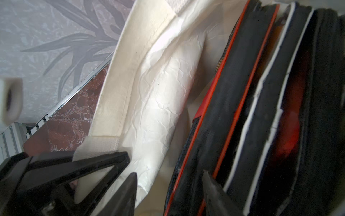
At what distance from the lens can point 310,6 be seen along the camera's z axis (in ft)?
0.37

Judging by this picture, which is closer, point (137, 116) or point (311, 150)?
point (311, 150)

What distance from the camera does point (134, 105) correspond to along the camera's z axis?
13.2cm

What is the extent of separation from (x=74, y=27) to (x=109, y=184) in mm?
402

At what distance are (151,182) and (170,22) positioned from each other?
15.0 cm

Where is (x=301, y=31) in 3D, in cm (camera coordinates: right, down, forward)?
(11.7, -6.3, 10.6)

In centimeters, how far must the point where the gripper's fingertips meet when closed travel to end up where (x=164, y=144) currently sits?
4.6

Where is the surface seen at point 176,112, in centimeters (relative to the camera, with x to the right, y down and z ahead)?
(0.9, 0.4, 14.2)

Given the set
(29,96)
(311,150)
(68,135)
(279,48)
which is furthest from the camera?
(29,96)

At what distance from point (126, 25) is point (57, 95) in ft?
1.57

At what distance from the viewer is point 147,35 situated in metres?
0.11

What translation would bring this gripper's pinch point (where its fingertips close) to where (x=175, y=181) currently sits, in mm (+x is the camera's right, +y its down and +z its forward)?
(5, 10, 14)

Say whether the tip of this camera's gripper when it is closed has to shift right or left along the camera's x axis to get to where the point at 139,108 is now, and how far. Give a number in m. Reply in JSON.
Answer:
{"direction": "left", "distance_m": 0.033}

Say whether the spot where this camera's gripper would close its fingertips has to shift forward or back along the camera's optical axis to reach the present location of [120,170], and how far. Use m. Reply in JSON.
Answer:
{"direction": "forward", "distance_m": 0.039}

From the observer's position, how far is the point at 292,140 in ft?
0.31

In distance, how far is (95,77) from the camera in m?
0.37

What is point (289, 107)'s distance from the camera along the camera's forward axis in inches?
3.95

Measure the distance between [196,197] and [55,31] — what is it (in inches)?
18.19

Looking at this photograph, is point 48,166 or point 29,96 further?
point 29,96

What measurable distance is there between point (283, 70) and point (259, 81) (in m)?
0.02

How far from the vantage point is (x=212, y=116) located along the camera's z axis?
0.336 feet

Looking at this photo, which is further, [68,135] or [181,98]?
[68,135]

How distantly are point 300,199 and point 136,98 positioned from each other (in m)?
0.15

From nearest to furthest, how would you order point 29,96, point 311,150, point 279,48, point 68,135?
point 311,150 < point 279,48 < point 68,135 < point 29,96

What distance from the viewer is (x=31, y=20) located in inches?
10.92

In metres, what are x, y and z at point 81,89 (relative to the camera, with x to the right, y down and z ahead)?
(-0.266, -0.054, 0.368)

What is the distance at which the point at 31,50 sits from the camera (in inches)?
12.20
